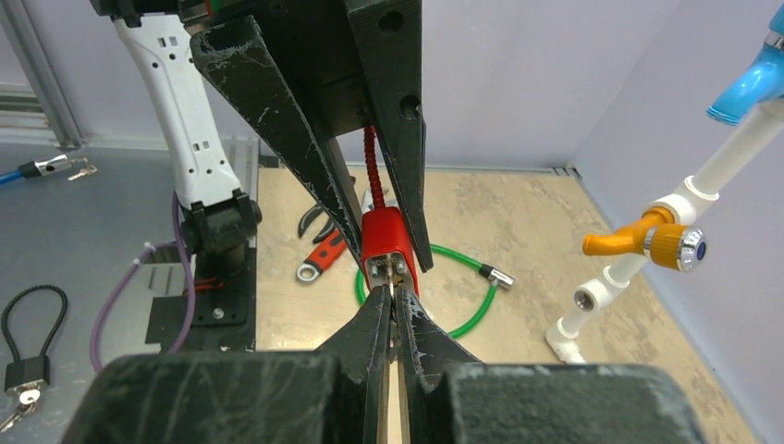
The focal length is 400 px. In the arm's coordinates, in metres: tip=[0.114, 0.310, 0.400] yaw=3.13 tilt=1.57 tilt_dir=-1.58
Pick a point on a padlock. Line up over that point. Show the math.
Padlock: pixel (386, 248)
Spot straight below the gripper: below the picture
Error right in the picture ≈ -0.005 m
Error up in the picture ≈ 0.014 m
Picture right, in the arm's axes = (cos(yaw), sin(yaw)) = (cos(3.13), sin(3.13)) = (-1.000, 0.012)
Picture up, in the arm's axes = (-sin(yaw), cos(yaw)) = (-0.012, -1.000)
Move = error right · picture right + error up · picture up = -0.005 · (-1.000, 0.012) + 0.014 · (-0.012, -1.000) = (0.005, -0.014) m
New position = tip + move = (0.114, 0.310) + (0.005, -0.014) = (0.119, 0.296) m
Length of the move = √(0.005² + (-0.014)²) = 0.015 m
Lined up already (within 0.02 m)? 0.015 < 0.02, so yes
